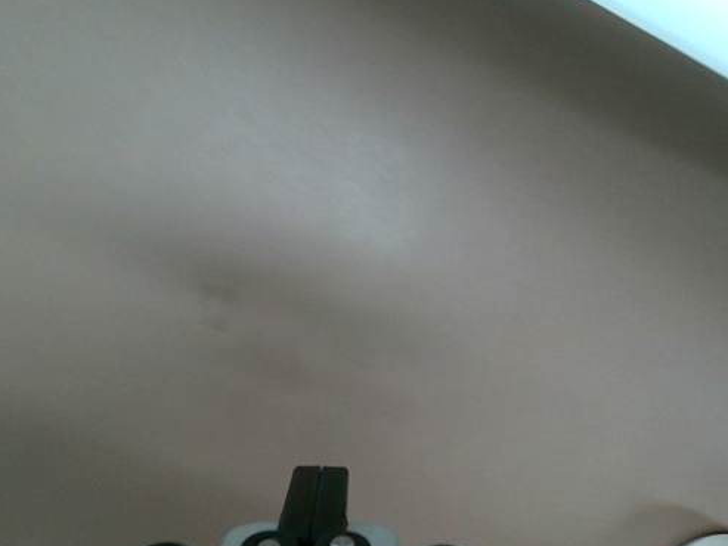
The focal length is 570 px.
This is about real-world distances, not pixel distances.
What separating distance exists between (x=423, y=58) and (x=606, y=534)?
1.188 feet

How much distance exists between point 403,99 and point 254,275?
0.15 metres

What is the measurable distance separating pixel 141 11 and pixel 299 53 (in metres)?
0.10

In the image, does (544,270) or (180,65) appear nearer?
(180,65)

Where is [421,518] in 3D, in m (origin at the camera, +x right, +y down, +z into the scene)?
(0.041, 0.175, 0.403)

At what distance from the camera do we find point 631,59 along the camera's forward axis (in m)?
0.38

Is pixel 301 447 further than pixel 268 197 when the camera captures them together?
Yes

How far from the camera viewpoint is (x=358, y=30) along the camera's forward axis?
14.04 inches

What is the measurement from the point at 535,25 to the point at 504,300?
17.8 centimetres

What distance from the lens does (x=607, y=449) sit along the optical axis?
41.0 centimetres

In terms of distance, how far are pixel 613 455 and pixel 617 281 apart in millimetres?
127

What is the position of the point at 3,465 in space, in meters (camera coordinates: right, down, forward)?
(-0.238, 0.127, 0.369)

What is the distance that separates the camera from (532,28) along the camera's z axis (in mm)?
366

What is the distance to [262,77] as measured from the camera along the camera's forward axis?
0.35 m

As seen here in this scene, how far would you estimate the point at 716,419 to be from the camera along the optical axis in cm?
41.4

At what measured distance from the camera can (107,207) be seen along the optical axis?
356mm

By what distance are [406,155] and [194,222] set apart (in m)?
0.14

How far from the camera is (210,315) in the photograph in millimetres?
371

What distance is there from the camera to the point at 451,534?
16.02 inches

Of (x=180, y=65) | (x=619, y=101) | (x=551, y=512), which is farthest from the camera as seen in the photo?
(x=551, y=512)

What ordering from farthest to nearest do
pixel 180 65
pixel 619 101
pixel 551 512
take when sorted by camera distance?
pixel 551 512 → pixel 619 101 → pixel 180 65

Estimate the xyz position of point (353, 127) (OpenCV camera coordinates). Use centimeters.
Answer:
(-0.7, -9.2, 36.4)

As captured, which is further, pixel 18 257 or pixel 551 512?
pixel 551 512
